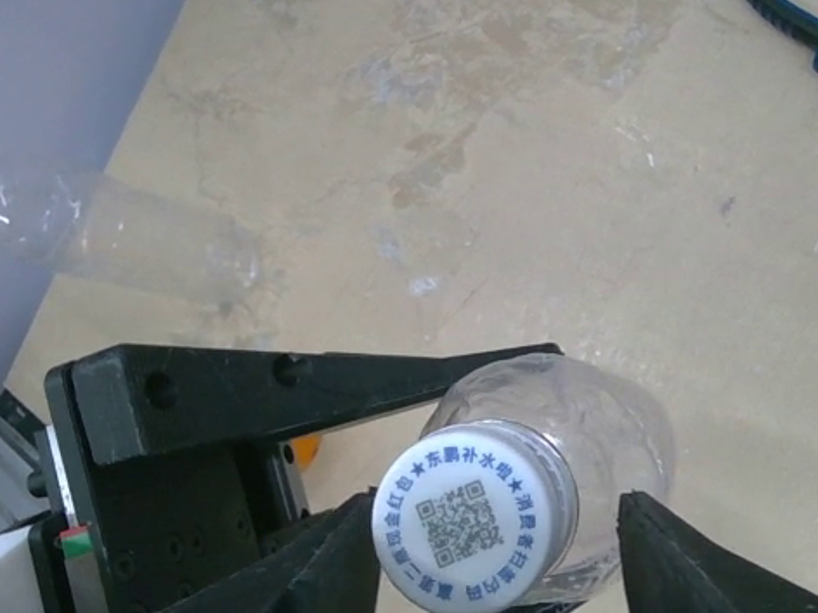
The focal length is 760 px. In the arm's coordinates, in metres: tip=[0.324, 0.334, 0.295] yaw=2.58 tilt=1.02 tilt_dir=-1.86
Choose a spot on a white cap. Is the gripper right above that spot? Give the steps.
White cap: pixel (475, 494)
Spot straight below the gripper: (500, 516)
Offset right in the picture: about 0.009 m (measured parallel to the ground, though from here the point appears left of the landing spot)
Offset up in the picture: about 0.003 m
Picture right, in the arm's axes = (cos(yaw), sin(yaw)) = (cos(2.58), sin(2.58)) = (-0.846, 0.533)
Picture up, in the arm's axes = (-sin(yaw), cos(yaw)) = (-0.533, -0.846)
Move = offset right * picture right + offset up * picture up = 0.009 * (-0.846, 0.533) + 0.003 * (-0.533, -0.846) = (-0.009, 0.002) m
Target = tip + move = (0.324, 0.334) + (-0.009, 0.002) = (0.315, 0.336) m
Distance to move = sqrt((-0.009)^2 + 0.002^2) = 0.009 m
Lined up (within 0.02 m)? 0.009 < 0.02, so yes
